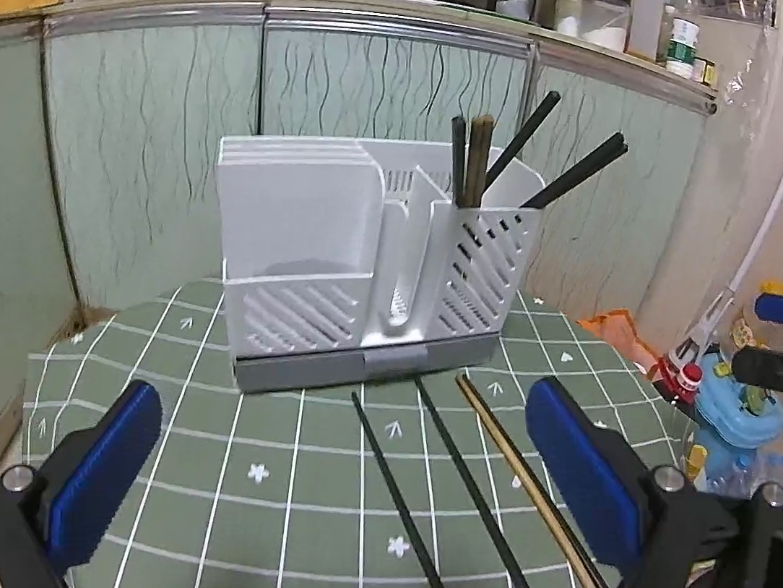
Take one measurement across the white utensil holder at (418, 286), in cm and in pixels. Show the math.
Actual size ≈ 18.9 cm
Edges: (380, 140), (380, 377)
Apparent size = 377 − 140 = 237 px
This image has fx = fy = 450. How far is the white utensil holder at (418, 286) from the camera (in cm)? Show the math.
Distance = focal length × actual size ÷ apparent size = 450 × 18.9 ÷ 237 = 35.9 cm
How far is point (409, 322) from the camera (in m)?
0.356
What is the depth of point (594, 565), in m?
0.219
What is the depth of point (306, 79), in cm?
69.0
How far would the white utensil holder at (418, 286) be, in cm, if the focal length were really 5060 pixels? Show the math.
Distance = focal length × actual size ÷ apparent size = 5060 × 18.9 ÷ 237 = 403.5 cm
